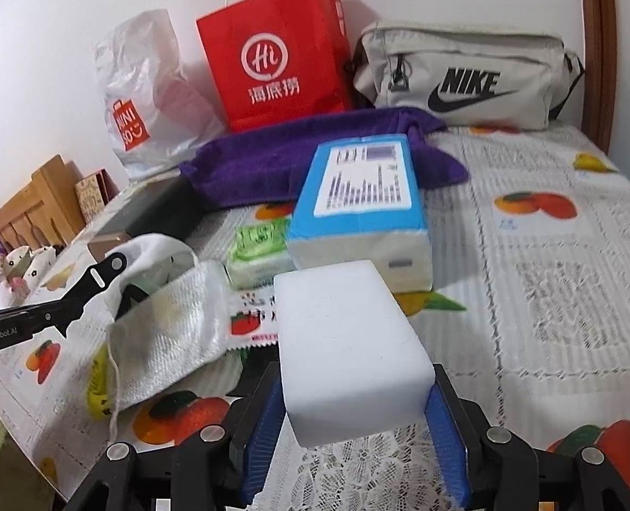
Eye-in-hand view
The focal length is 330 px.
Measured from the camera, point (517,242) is 0.229 m away.
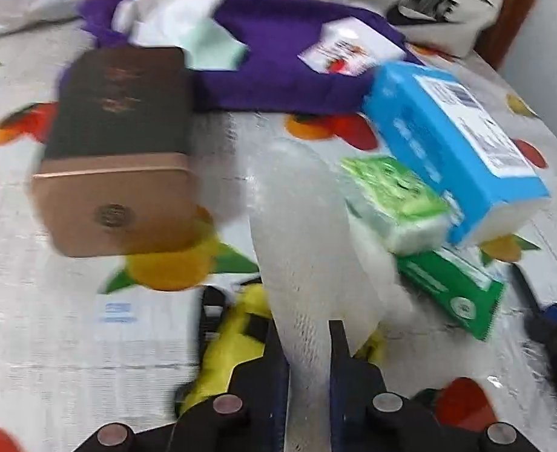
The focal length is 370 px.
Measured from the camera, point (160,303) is 0.179 m away.
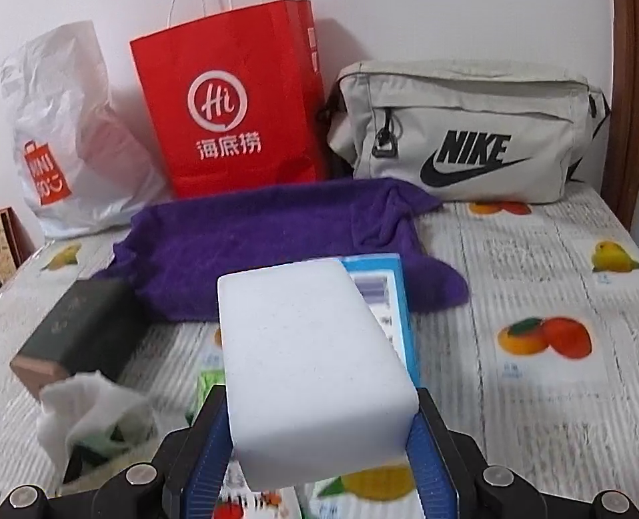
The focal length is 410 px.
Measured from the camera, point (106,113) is 0.528 m away.
